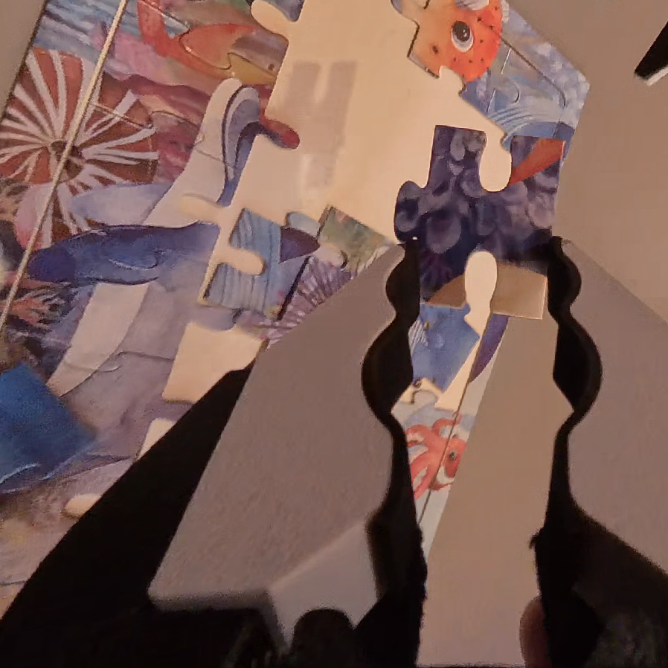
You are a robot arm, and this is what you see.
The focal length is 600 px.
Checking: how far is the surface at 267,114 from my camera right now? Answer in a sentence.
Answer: In camera coordinates, the surface at 267,114 has a depth of 215 mm.
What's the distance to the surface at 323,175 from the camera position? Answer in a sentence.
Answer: The surface at 323,175 has a depth from the camera of 231 mm.
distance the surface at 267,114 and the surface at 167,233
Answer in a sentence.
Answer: Going straight from the surface at 267,114 to the surface at 167,233 covers 53 mm.
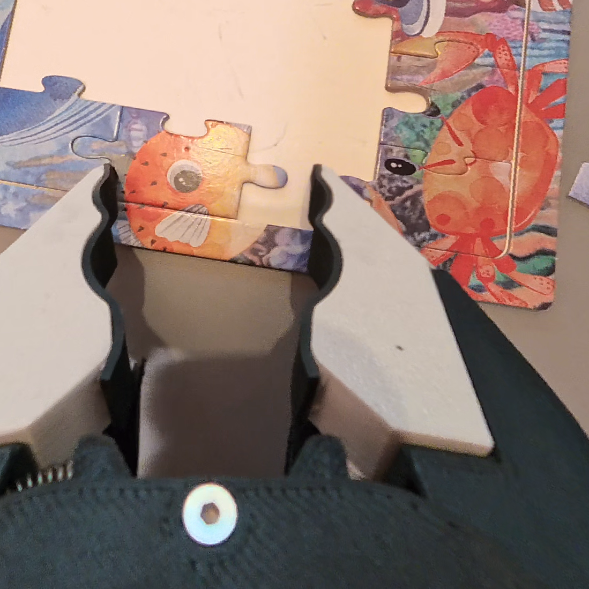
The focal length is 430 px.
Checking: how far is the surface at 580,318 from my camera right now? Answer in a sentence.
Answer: In camera coordinates, the surface at 580,318 has a depth of 170 mm.
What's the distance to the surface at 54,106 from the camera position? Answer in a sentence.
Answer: The surface at 54,106 has a depth from the camera of 132 mm.
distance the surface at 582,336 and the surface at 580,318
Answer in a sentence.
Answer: Going straight from the surface at 582,336 to the surface at 580,318 covers 6 mm.
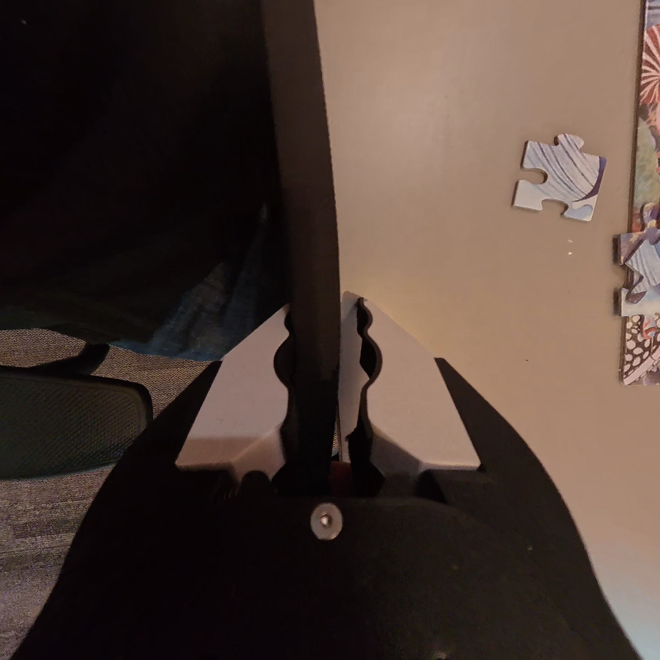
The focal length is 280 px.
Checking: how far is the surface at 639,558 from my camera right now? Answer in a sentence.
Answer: In camera coordinates, the surface at 639,558 has a depth of 182 mm.
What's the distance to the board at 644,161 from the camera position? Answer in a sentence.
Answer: The board at 644,161 has a depth from the camera of 153 mm.
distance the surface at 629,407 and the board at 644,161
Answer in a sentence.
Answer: Going straight from the surface at 629,407 to the board at 644,161 covers 142 mm.
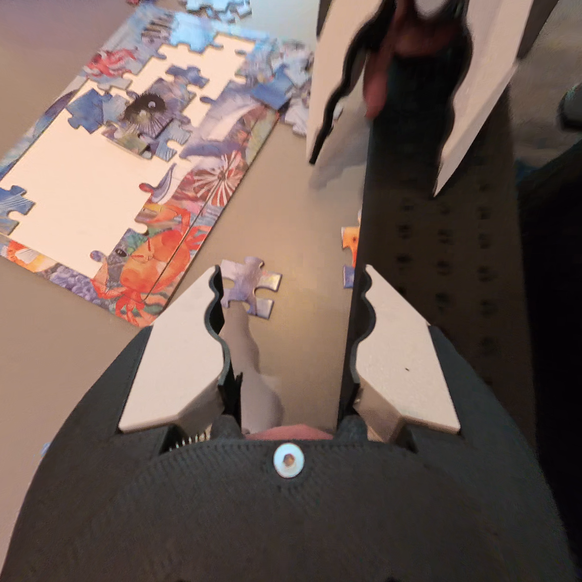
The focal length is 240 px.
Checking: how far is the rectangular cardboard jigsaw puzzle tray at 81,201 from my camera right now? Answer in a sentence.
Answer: In camera coordinates, the rectangular cardboard jigsaw puzzle tray at 81,201 has a depth of 206 mm.
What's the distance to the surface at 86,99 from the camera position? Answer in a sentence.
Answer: The surface at 86,99 has a depth from the camera of 237 mm.
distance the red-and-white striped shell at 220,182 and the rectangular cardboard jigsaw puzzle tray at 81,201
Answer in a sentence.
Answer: Going straight from the red-and-white striped shell at 220,182 to the rectangular cardboard jigsaw puzzle tray at 81,201 covers 119 mm.
